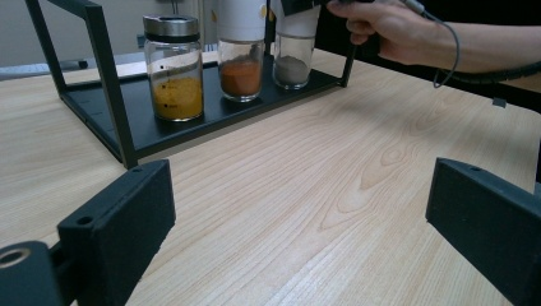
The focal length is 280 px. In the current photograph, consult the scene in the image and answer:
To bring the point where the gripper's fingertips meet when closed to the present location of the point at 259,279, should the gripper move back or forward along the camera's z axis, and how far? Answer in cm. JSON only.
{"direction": "forward", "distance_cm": 6.2}

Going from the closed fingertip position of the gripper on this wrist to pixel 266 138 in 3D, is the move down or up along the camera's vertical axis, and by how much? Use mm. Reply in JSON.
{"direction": "up", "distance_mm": 25}

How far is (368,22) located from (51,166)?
0.385 meters

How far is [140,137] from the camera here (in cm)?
29.0

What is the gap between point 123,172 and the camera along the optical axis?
0.819ft

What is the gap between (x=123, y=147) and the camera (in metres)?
0.243

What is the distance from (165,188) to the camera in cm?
9.2

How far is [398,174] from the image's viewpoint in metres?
0.289

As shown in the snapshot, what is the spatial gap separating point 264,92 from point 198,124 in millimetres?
136

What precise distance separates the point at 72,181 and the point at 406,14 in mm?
393

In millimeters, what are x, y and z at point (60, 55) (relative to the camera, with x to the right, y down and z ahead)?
(-1038, -485, 1359)

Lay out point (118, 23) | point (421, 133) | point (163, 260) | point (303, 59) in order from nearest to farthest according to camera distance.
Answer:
point (163, 260) → point (421, 133) → point (303, 59) → point (118, 23)

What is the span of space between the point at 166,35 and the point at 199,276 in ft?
0.721

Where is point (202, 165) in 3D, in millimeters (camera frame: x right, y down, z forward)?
(-67, 11, 272)

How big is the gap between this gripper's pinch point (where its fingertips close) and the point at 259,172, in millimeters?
158

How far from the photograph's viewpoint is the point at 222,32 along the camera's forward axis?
339 millimetres

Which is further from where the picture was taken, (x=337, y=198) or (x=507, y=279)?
(x=337, y=198)

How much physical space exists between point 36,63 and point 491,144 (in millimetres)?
1713

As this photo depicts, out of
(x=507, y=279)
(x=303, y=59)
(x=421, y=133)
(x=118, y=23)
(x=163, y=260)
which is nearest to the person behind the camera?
(x=507, y=279)

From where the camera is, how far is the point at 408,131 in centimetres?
37.6

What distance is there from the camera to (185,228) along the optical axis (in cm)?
20.4

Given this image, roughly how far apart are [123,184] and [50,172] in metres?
0.224

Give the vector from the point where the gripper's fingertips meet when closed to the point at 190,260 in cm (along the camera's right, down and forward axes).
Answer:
(-6.2, 6.3, 6.9)

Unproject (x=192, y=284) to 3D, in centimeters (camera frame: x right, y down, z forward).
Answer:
(-4.8, 8.0, 16.8)

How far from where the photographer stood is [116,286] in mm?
65

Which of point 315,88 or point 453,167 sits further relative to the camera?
point 315,88

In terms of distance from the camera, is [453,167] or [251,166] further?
[251,166]
